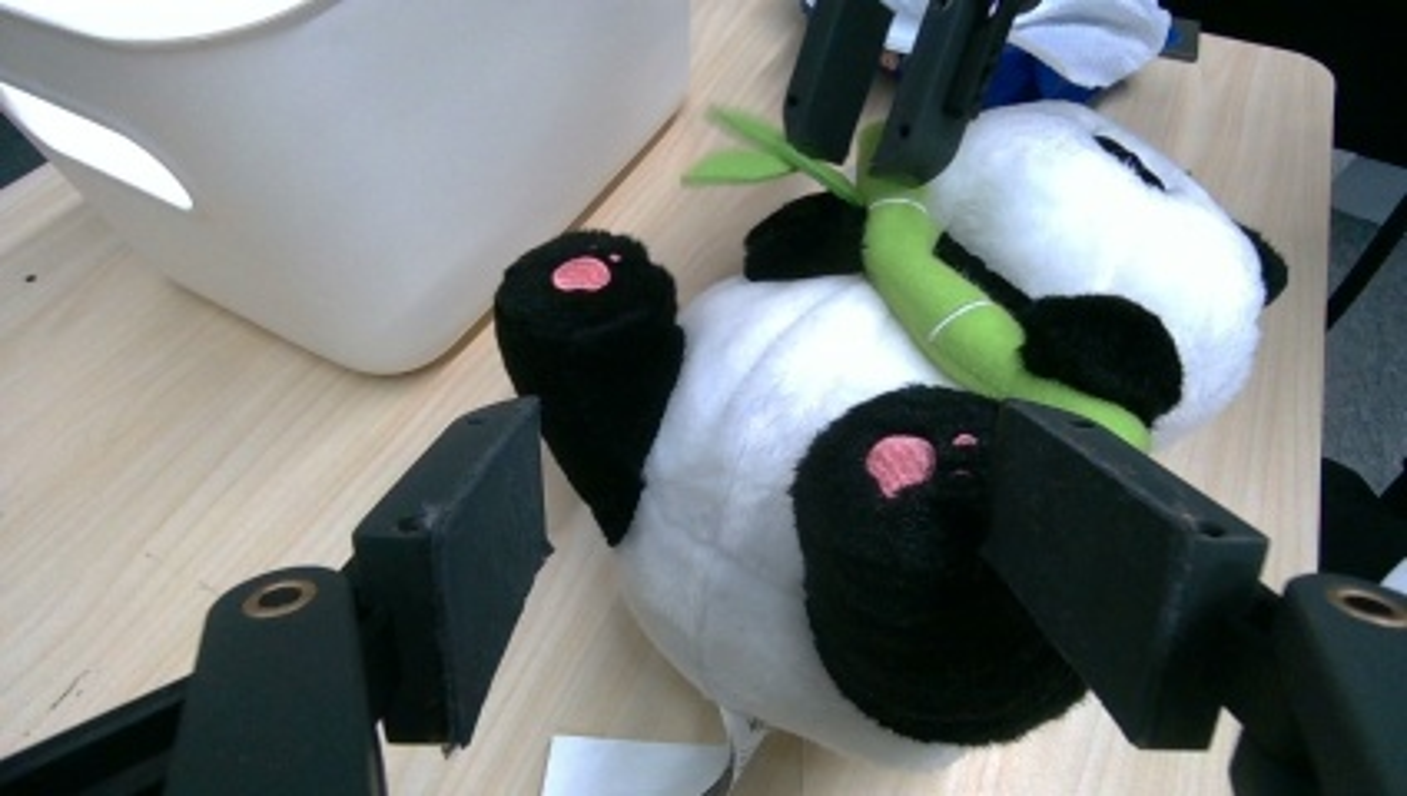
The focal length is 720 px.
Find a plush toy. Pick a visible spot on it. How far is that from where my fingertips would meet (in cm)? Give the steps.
Where the fingertips would meet: at (765, 446), depth: about 11.4 cm
Plush toy: at (768, 422), depth: about 16.1 cm
Forward = object depth - fingertip depth = 16.1 - 11.4 = 4.7 cm
Right of the fingertips: about 0.5 cm
Down from the fingertips: about -0.2 cm
Total distance = sqrt(forward^2 + right^2 + down^2) = sqrt(4.7^2 + 0.5^2 + (-0.2)^2) = 4.7 cm
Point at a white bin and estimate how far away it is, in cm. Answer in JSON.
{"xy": [330, 150], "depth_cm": 20.4}
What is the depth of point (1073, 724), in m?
0.215
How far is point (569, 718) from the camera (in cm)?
21.9
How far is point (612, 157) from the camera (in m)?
0.341
